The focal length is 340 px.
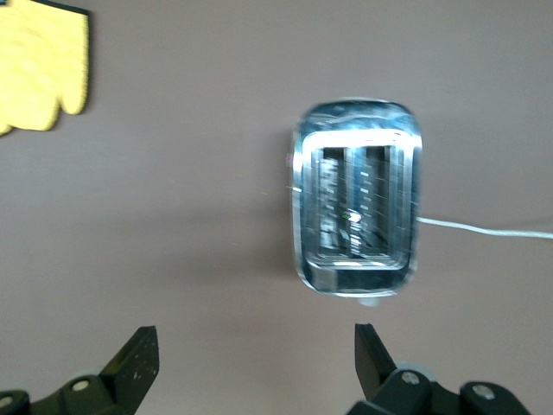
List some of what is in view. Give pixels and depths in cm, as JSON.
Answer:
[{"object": "toaster", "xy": [356, 194], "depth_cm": 42.4}]

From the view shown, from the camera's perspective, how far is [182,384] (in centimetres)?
67.1

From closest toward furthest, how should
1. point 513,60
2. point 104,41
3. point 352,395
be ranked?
point 513,60, point 104,41, point 352,395

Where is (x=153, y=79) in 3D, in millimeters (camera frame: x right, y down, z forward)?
(-224, -232, 595)

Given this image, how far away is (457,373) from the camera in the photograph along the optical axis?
0.62 m

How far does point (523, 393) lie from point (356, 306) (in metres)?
0.34

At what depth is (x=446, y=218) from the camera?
58.0 cm

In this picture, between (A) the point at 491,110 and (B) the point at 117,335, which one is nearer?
(A) the point at 491,110

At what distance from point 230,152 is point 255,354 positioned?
39.0cm

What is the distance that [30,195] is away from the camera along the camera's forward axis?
645 millimetres

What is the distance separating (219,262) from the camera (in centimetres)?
62.9

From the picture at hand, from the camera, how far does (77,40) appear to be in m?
0.59

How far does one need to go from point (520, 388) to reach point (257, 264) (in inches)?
20.98

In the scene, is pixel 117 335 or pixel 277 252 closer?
pixel 277 252

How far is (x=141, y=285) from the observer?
0.65 meters

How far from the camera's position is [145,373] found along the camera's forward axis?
0.14 metres

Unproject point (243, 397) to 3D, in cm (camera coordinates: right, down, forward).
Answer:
(-7.1, 37.6, 66.2)

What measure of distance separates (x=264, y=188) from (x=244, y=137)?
98mm
